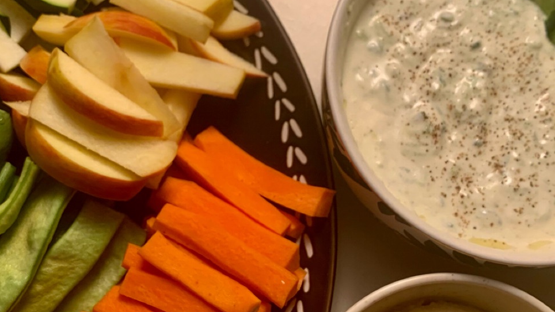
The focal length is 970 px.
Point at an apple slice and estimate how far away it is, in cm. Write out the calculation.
Pixel: (102, 136)
Endpoints: (31, 103), (167, 166)
Span in pixels = √((167 - 31)² + (166 - 103)²) = 150 px
Actual span ≈ 6.9 cm
Depth = focal length · actual span / span in pixels = 970 · 6.9 / 150 = 44.6 cm
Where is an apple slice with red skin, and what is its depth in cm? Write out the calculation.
Pixel: (79, 166)
Endpoints: (26, 137), (135, 194)
Span in pixels = √((135 - 26)² + (194 - 137)²) = 123 px
Actual span ≈ 5.6 cm
Depth = focal length · actual span / span in pixels = 970 · 5.6 / 123 = 44.2 cm
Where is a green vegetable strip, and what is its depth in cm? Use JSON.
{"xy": [58, 274], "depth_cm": 45.8}
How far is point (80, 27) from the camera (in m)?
0.447
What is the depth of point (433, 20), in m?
0.439
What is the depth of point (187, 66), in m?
0.461
